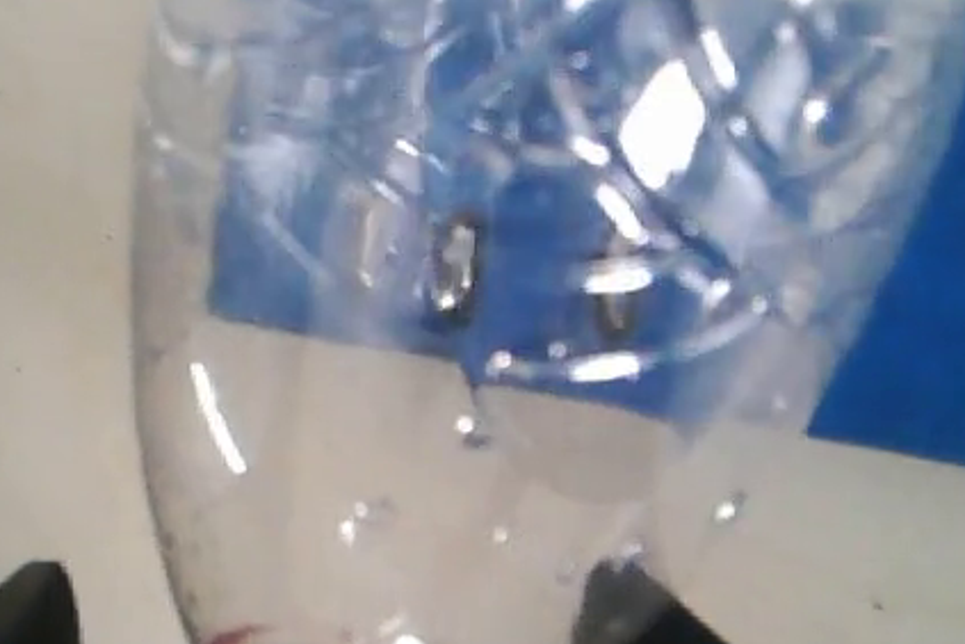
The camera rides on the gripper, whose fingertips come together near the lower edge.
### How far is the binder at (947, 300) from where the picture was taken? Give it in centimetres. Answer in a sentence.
From the lens, the binder at (947, 300) is about 10.2 cm away.

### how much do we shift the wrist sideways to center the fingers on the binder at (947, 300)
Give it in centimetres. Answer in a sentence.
The lateral offset of the binder at (947, 300) from the gripper fingertips is 5.6 cm right.

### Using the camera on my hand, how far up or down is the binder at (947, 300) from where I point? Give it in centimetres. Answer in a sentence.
In the eye-in-hand camera, the up/down gap between the gripper's aim and the binder at (947, 300) is 4.0 cm up.

